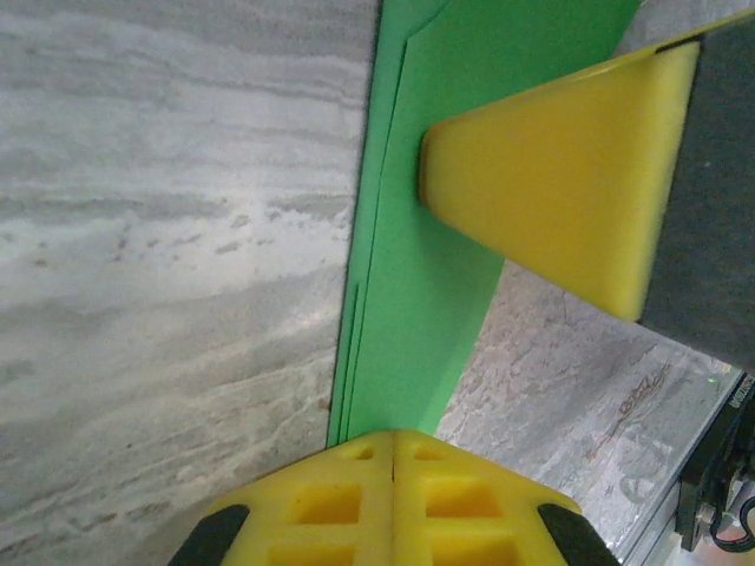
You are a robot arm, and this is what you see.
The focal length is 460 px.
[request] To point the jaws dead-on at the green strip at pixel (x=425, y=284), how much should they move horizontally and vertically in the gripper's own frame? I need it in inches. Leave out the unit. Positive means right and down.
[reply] 0.3, -1.3
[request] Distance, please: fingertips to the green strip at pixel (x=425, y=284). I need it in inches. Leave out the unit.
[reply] 1.4
